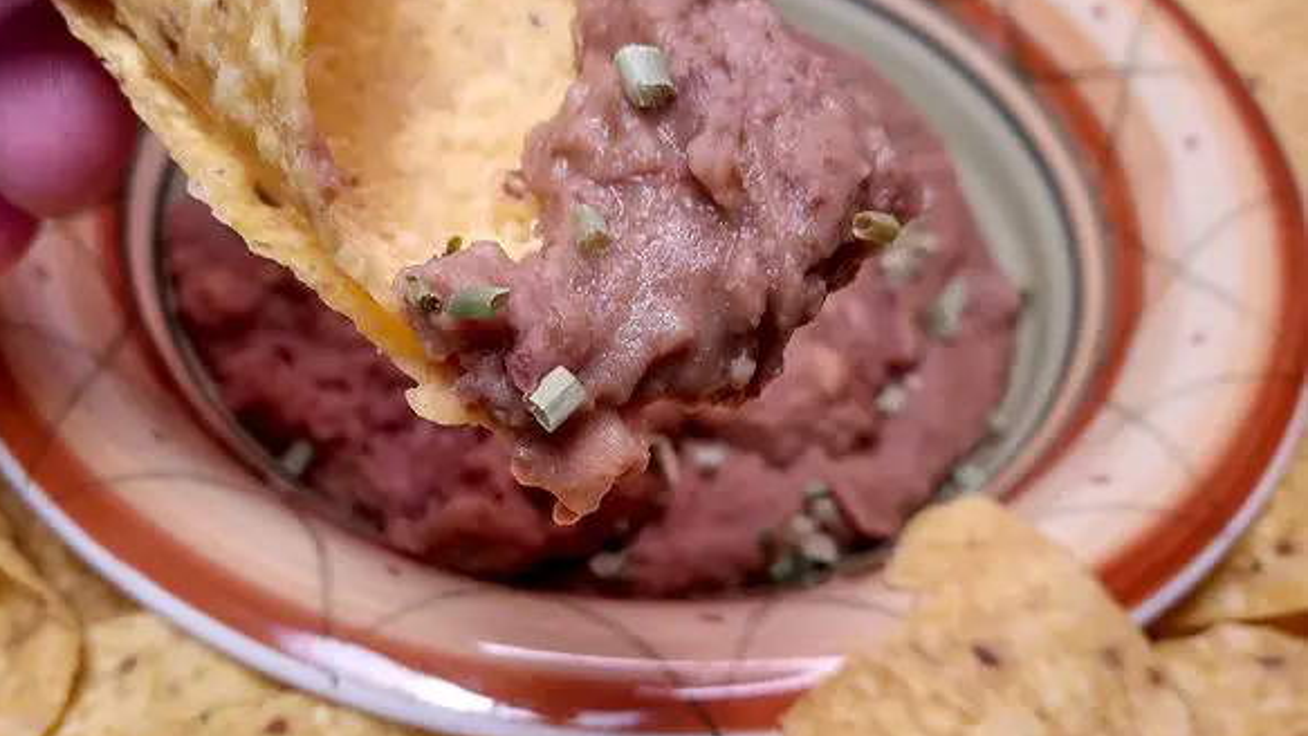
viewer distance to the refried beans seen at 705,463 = 8.4 inches
